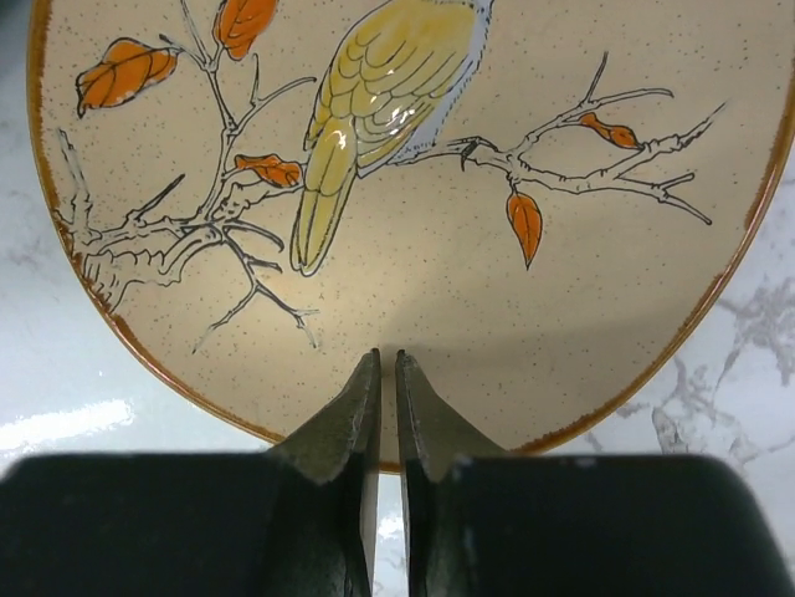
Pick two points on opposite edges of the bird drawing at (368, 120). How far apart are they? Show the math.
True size ≈ 3.4 cm
Endpoints: (318, 91), (423, 152)
Apparent size = √((423 - 318)² + (152 - 91)²) = 121 px
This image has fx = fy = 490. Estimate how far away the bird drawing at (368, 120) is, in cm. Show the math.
Depth = focal length × true size / apparent size = 490 × 3.4 / 121 = 13.8 cm
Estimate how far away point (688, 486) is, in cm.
3.3
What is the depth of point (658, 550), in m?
0.031
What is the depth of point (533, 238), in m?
0.149
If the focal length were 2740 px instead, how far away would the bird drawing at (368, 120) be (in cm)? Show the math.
Depth = focal length × true size / apparent size = 2740 × 3.4 / 121 = 77.0 cm
